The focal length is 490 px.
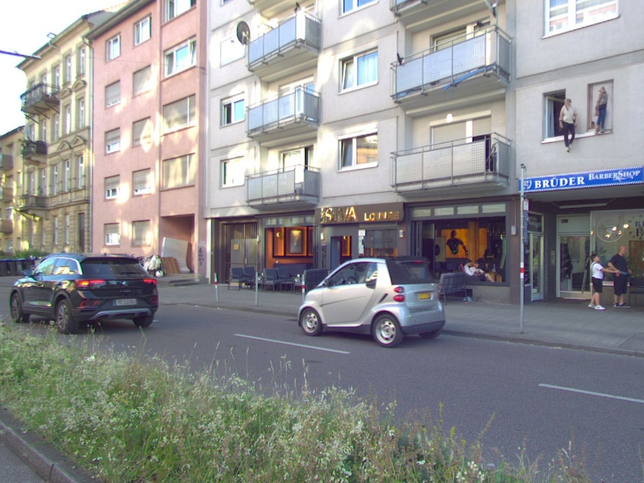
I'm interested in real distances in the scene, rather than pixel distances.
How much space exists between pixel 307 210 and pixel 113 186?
57.5 feet

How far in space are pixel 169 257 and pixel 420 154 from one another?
16.7 m

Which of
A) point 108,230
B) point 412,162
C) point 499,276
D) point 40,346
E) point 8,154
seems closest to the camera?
point 40,346

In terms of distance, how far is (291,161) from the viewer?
21.3 metres

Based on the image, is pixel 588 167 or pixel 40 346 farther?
pixel 588 167

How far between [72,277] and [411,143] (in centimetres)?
1108

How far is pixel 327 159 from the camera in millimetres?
18493

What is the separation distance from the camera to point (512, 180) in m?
13.6

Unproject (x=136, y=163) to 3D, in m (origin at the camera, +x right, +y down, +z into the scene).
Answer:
(-10.78, -4.41, 29.21)

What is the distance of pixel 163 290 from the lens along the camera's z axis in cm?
960

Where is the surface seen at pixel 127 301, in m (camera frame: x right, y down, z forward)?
(-3.58, 1.08, 9.22)

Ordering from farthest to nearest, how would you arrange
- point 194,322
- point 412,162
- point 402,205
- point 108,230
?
point 108,230 > point 402,205 > point 412,162 > point 194,322

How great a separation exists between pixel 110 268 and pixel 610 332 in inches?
378

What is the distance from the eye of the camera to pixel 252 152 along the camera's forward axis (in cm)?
2162

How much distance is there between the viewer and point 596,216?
596 inches

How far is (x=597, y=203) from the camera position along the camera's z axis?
1404 cm

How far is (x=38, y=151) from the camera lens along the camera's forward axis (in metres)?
38.7

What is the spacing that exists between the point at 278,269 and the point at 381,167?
5.97 metres

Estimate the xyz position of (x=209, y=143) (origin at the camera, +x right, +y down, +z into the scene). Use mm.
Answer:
(-5386, -4613, 23916)

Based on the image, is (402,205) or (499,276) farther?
(499,276)

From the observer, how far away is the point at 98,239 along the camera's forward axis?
3249cm

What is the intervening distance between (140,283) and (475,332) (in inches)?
257
